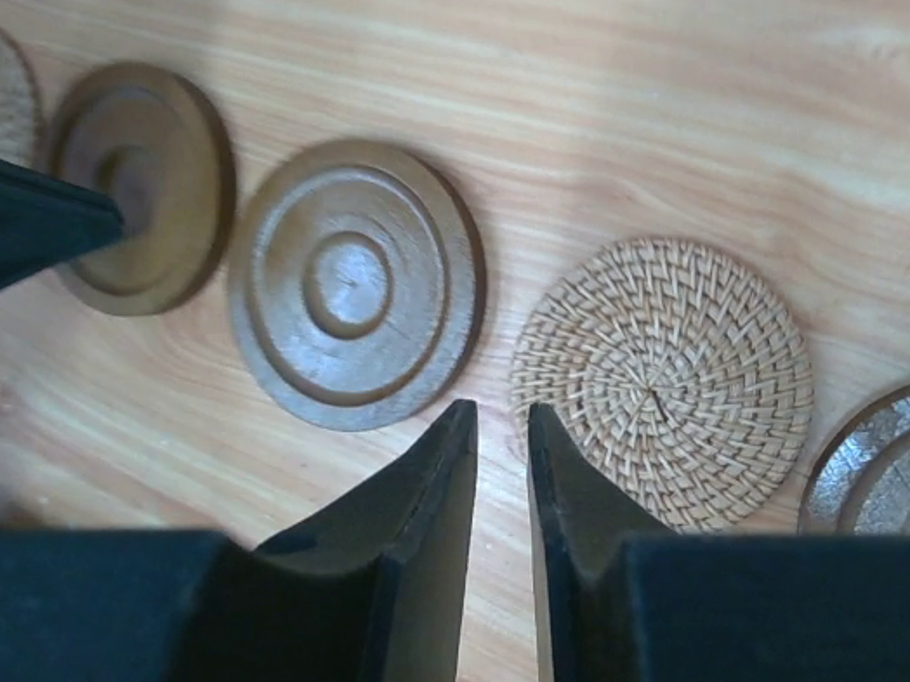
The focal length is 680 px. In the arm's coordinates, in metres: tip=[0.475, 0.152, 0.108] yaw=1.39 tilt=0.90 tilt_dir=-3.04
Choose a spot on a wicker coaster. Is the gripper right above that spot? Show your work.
Wicker coaster: pixel (667, 356)
Spot straight below the gripper: (593, 384)
Error right in the picture ≈ 0.024 m
Error up in the picture ≈ 0.011 m
Picture right, in the arm's axes = (cos(yaw), sin(yaw)) = (cos(1.39), sin(1.39)) = (0.180, 0.984)
Picture up, in the arm's axes = (-sin(yaw), cos(yaw)) = (-0.984, 0.180)
Move = error right × picture right + error up × picture up = 0.024 × (0.180, 0.984) + 0.011 × (-0.984, 0.180) = (-0.007, 0.026) m
Goal = tip + move = (0.475, 0.152) + (-0.007, 0.026) = (0.468, 0.178) m
Distance to move = √((-0.007)² + 0.026²) = 0.027 m
Lined up (within 0.02 m)? 0.027 ≥ 0.02, so no
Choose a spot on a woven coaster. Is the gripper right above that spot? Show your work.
Woven coaster: pixel (7, 96)
Spot straight below the gripper: (593, 384)
Error right in the picture ≈ -0.290 m
Error up in the picture ≈ 0.129 m
Picture right, in the arm's axes = (cos(yaw), sin(yaw)) = (cos(1.39), sin(1.39)) = (0.180, 0.984)
Picture up, in the arm's axes = (-sin(yaw), cos(yaw)) = (-0.984, 0.180)
Move = error right × picture right + error up × picture up = -0.290 × (0.180, 0.984) + 0.129 × (-0.984, 0.180) = (-0.179, -0.262) m
Goal = tip + move = (0.475, 0.152) + (-0.179, -0.262) = (0.296, -0.110) m
Distance to move = √((-0.179)² + (-0.262)²) = 0.317 m
Lined up (within 0.02 m)? 0.317 ≥ 0.02, so no
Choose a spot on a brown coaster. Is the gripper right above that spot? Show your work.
Brown coaster: pixel (355, 261)
Spot straight below the gripper: (593, 384)
Error right in the picture ≈ -0.091 m
Error up in the picture ≈ 0.044 m
Picture right, in the arm's axes = (cos(yaw), sin(yaw)) = (cos(1.39), sin(1.39)) = (0.180, 0.984)
Picture up, in the arm's axes = (-sin(yaw), cos(yaw)) = (-0.984, 0.180)
Move = error right × picture right + error up × picture up = -0.091 × (0.180, 0.984) + 0.044 × (-0.984, 0.180) = (-0.060, -0.082) m
Goal = tip + move = (0.475, 0.152) + (-0.060, -0.082) = (0.415, 0.070) m
Distance to move = √((-0.060)² + (-0.082)²) = 0.102 m
Lined up (within 0.02 m)? 0.102 ≥ 0.02, so no
